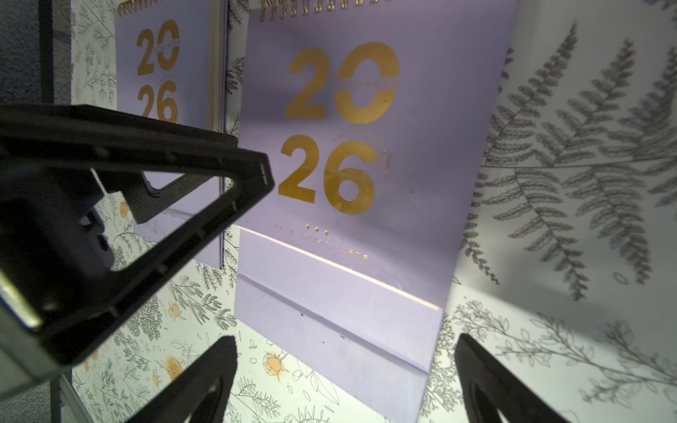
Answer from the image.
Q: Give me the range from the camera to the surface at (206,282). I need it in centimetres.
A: Roughly 21.7 centimetres
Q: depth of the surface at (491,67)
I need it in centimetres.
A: Roughly 10.6 centimetres
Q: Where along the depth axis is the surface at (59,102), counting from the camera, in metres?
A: Roughly 0.380 metres
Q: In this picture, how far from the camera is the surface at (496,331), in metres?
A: Roughly 0.112 metres
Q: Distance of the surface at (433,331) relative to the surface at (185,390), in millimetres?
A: Roughly 111 millimetres
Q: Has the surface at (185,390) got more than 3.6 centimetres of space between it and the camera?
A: Yes
